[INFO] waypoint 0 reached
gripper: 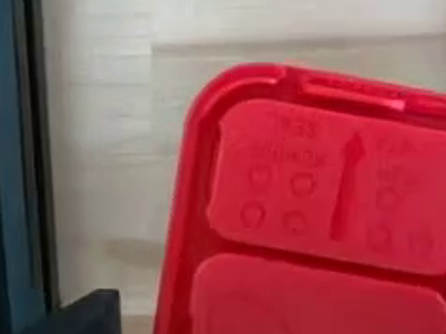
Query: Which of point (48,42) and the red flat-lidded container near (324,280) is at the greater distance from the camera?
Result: point (48,42)
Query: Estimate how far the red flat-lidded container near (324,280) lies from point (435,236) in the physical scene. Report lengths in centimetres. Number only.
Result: 2
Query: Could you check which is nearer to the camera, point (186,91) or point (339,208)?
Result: point (339,208)
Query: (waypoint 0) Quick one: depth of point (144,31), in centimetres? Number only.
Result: 16
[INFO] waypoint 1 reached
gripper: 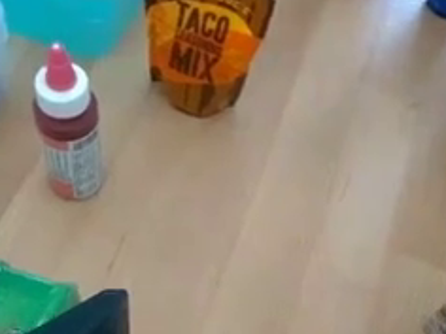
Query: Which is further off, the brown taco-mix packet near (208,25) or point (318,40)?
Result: point (318,40)
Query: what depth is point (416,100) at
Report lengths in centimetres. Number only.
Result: 47
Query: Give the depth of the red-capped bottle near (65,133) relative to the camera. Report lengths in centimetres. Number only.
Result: 33
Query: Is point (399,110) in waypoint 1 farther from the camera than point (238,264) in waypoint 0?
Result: Yes.
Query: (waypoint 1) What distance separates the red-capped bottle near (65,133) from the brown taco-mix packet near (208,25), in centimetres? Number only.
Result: 11
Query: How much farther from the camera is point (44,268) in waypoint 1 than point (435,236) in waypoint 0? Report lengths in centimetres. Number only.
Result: 27
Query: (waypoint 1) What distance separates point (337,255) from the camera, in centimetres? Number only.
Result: 39
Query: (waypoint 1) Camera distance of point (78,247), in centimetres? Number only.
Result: 37
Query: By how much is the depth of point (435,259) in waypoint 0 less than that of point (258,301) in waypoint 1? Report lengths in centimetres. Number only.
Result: 28
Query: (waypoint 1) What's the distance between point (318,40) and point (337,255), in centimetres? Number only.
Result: 19
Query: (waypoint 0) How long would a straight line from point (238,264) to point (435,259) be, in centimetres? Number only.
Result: 3
